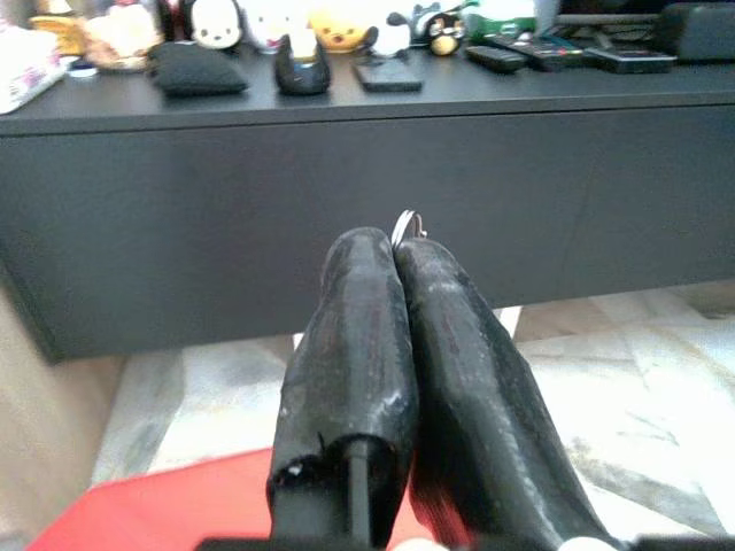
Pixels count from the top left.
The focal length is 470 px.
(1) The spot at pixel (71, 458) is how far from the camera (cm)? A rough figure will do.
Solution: ~69cm
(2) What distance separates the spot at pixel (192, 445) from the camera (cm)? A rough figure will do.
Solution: ~84cm
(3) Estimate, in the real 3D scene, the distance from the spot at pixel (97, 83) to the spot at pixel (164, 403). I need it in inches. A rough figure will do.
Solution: ~24in
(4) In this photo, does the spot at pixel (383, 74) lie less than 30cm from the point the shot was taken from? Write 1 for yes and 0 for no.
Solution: 0
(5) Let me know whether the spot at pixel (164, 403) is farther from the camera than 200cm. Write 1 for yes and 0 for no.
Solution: 0
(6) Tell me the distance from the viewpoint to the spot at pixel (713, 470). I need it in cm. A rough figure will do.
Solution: ~82cm
